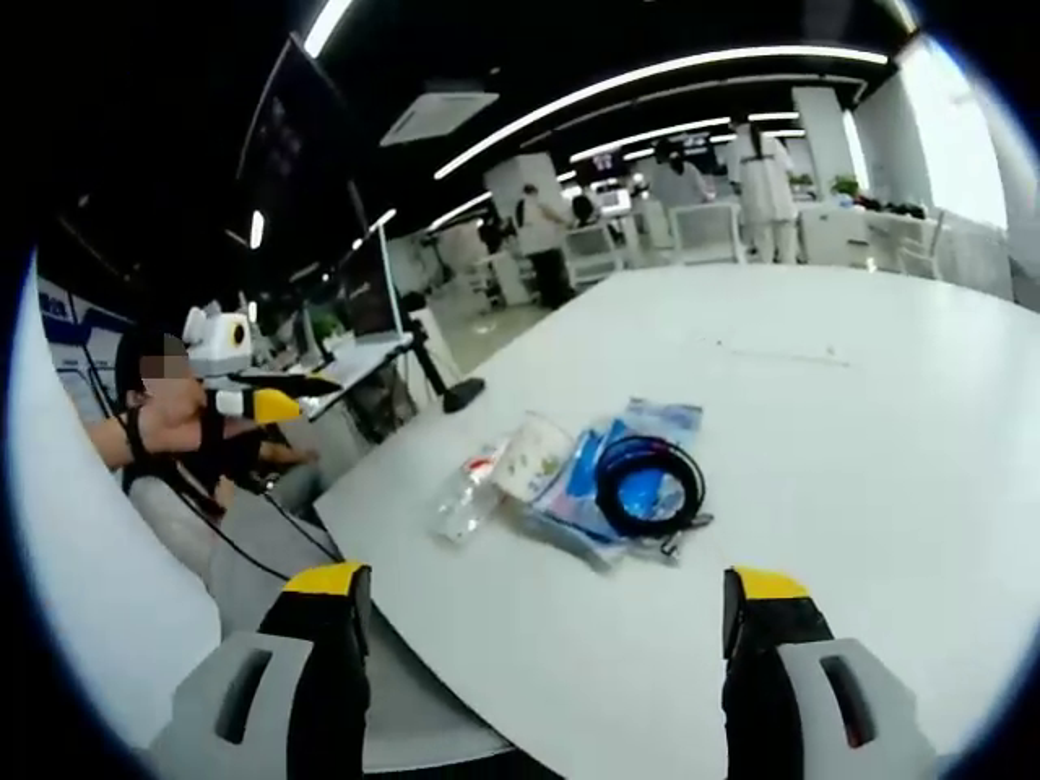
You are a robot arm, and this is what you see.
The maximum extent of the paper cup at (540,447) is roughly 8.3cm.
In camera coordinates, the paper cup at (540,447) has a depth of 34.3cm.
